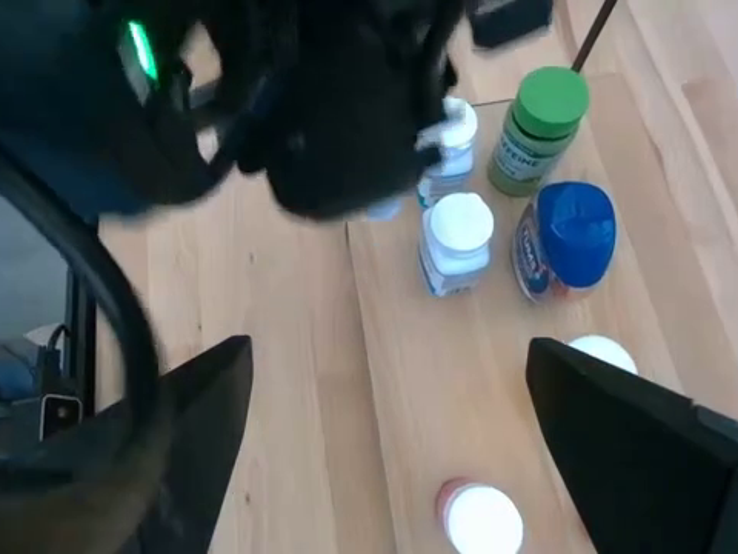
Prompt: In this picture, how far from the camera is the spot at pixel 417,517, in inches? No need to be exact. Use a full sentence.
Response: Seen from the camera, the spot at pixel 417,517 lies at a depth of 13 in.

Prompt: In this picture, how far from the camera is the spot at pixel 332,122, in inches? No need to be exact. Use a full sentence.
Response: Seen from the camera, the spot at pixel 332,122 lies at a depth of 6 in.

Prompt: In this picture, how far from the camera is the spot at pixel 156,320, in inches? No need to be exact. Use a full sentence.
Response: Seen from the camera, the spot at pixel 156,320 lies at a depth of 17 in.

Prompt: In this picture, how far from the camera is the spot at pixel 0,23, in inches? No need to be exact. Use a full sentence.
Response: Seen from the camera, the spot at pixel 0,23 lies at a depth of 3 in.

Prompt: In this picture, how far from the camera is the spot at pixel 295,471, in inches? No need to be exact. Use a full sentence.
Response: Seen from the camera, the spot at pixel 295,471 lies at a depth of 15 in.

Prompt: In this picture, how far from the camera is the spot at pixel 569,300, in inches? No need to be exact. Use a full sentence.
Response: Seen from the camera, the spot at pixel 569,300 lies at a depth of 15 in.

